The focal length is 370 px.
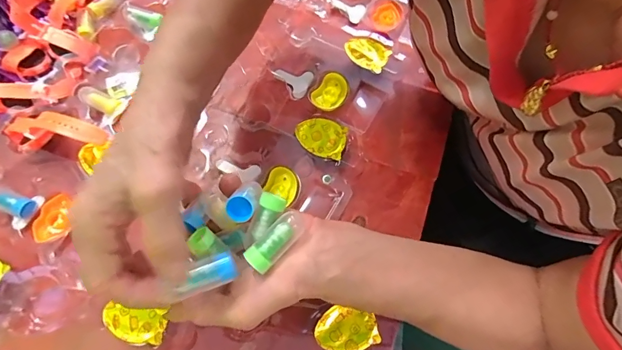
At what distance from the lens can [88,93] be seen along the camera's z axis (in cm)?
39.7

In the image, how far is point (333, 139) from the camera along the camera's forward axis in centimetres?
37.7

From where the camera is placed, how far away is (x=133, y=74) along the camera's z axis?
1.406 ft

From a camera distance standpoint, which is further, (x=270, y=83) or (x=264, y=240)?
(x=270, y=83)

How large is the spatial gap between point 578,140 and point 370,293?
15.9 centimetres

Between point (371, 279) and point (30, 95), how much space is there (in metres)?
0.401

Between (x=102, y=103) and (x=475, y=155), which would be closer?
(x=102, y=103)

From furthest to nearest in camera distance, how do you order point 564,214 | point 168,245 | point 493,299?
point 493,299, point 564,214, point 168,245

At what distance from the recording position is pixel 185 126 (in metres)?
0.228

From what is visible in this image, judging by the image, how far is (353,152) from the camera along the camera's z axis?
38.8 cm

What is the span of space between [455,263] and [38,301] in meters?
0.348

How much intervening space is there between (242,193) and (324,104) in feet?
0.582

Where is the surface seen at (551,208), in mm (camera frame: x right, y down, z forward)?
(163, 23, 248)

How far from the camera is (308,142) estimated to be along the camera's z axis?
1.225ft

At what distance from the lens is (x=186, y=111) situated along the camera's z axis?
230mm

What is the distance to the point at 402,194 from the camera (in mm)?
374

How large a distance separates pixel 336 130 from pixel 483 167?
0.701 feet

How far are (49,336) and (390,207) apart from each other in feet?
1.050

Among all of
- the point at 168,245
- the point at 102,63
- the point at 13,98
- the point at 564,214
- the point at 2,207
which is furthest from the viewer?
the point at 102,63

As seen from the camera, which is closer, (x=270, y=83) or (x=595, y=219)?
(x=595, y=219)

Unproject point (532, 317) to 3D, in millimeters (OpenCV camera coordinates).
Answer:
(158, 101, 261)

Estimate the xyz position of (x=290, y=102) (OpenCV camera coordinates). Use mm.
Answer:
(-23, -81, 410)

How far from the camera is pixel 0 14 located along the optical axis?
41.5 cm
